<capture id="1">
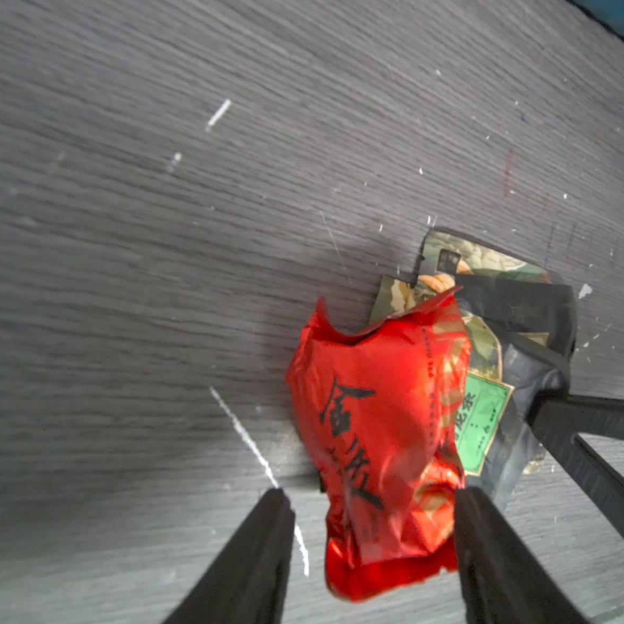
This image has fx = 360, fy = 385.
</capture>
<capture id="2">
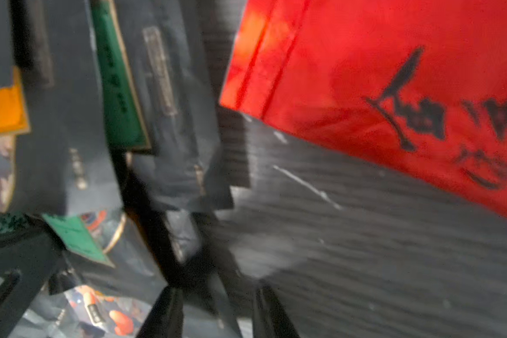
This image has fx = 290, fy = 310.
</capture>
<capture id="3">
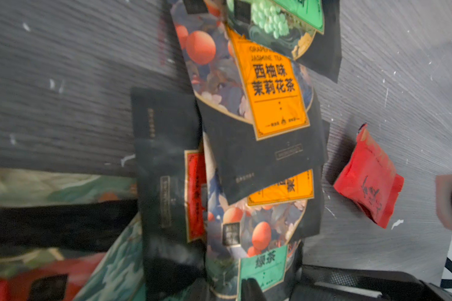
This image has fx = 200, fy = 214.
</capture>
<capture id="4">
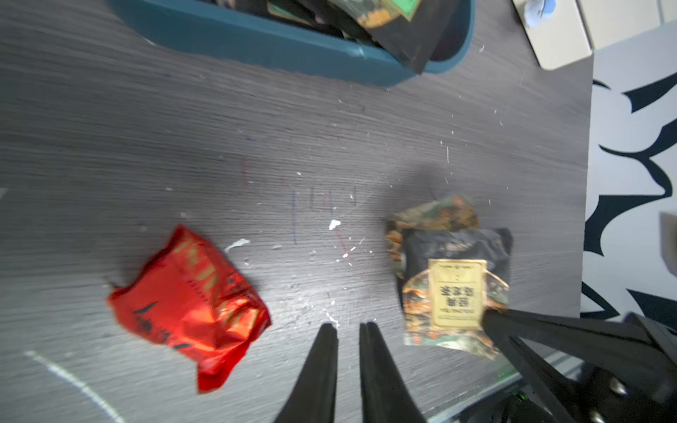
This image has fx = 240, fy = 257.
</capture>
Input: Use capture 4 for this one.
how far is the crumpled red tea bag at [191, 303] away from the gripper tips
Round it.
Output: ~9 centimetres
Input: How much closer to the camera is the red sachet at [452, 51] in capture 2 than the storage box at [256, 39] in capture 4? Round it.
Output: 8 centimetres
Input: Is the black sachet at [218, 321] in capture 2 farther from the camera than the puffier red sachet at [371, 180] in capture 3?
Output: nope
